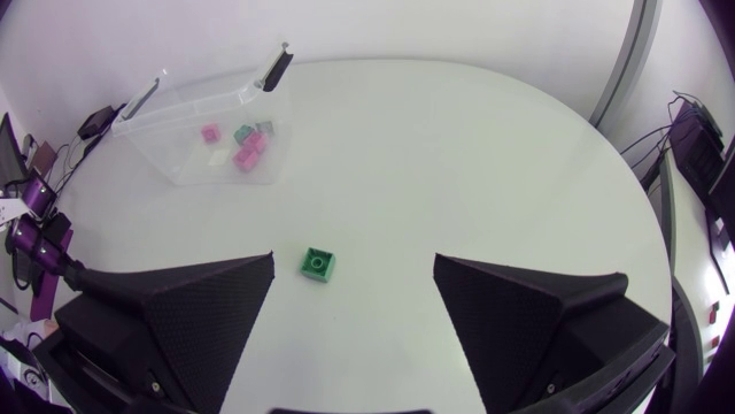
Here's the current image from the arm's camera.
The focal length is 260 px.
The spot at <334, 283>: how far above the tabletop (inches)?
0.0 inches

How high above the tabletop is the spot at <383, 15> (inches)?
4.7 inches

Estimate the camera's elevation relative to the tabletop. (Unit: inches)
11.7 inches

